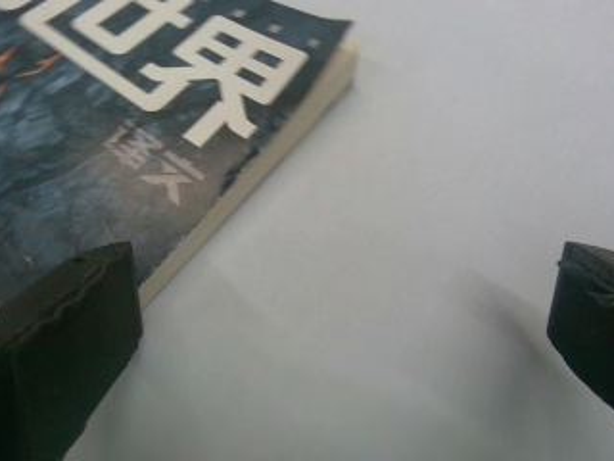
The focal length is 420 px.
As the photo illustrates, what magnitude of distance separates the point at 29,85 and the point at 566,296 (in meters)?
0.149

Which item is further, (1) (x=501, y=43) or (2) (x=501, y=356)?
(1) (x=501, y=43)

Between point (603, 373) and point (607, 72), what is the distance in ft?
0.369

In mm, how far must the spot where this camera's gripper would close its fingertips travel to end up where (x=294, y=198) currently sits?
19

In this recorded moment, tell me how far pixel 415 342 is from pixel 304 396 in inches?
1.13

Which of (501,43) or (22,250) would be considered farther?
(501,43)

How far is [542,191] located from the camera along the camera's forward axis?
116 mm

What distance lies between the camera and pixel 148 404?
0.092m

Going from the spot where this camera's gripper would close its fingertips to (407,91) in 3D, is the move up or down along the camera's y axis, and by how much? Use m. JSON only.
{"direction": "up", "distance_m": 0.050}

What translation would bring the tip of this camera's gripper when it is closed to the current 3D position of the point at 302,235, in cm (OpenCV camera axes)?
(-1.0, -0.5, -0.4)

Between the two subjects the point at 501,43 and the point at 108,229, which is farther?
the point at 501,43

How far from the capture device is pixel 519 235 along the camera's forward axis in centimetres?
11.0

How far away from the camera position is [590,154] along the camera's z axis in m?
0.122

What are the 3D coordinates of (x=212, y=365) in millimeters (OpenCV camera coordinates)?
(-22, 31, 95)

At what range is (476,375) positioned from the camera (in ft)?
0.315

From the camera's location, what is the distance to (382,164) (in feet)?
0.387

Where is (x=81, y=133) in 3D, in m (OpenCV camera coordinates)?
(-0.063, -0.027, 0.116)

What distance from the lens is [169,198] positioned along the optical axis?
4.23 inches

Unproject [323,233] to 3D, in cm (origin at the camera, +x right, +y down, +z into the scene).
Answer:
(0.4, 0.1, 10.9)

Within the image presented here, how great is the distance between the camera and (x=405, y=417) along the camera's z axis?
92 millimetres

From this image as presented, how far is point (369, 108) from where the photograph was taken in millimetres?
127

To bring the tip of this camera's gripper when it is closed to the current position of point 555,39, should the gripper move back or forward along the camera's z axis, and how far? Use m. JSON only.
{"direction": "forward", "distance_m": 0.029}

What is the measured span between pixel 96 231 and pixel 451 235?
3.37 inches

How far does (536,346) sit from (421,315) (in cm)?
2.8

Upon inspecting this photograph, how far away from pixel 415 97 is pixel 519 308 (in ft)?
0.225
